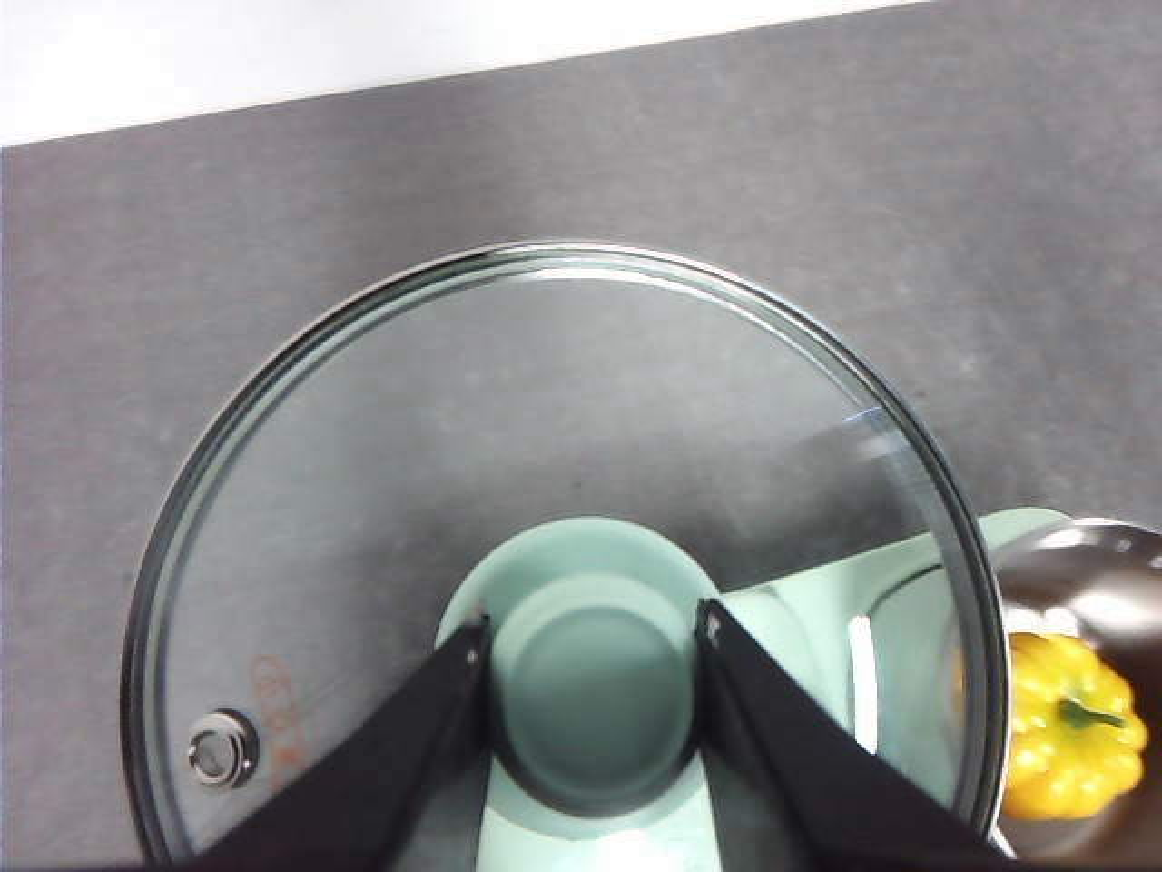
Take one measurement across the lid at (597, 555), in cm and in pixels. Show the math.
Physical size ≈ 15.2 cm
Endpoints: (146, 555), (984, 555)
Size in pixels = 984 − 146 = 838 px
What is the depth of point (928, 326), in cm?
53.0
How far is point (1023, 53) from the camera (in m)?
0.622
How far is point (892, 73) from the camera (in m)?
0.600
